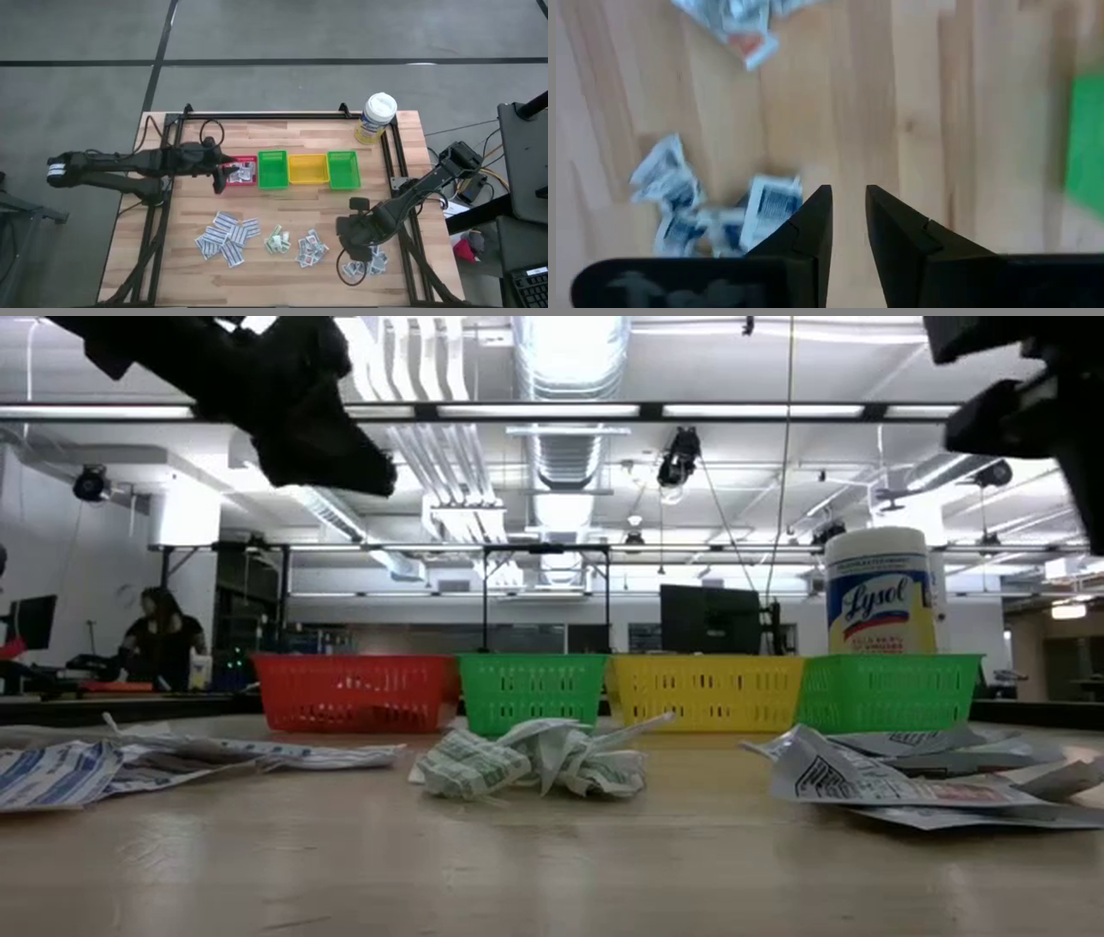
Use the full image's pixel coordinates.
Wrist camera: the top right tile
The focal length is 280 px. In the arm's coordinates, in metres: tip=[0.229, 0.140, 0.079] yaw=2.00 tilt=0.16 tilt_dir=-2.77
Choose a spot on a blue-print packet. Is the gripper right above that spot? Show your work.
Blue-print packet: at (771, 205)
Spot straight below the gripper: (843, 152)
Error right in the image ≈ -0.048 m
Error up in the image ≈ -0.032 m
Image right, in the arm's axes = (cos(yaw), sin(yaw)) = (cos(2.00), sin(2.00)) = (-0.416, 0.909)
Image up, in the arm's axes = (-sin(yaw), cos(yaw)) = (-0.909, -0.416)
Move = error right × image right + error up × image up = -0.048 × (-0.416, 0.909) + (-0.032) × (-0.909, -0.416) = (0.049, -0.030) m
Goal = tip + move = (0.229, 0.140) + (0.049, -0.030) = (0.278, 0.110) m
Length of the move = √(0.049² + (-0.030)²) = 0.057 m
Lined up (within 0.02 m)? 0.057 ≥ 0.02, so no
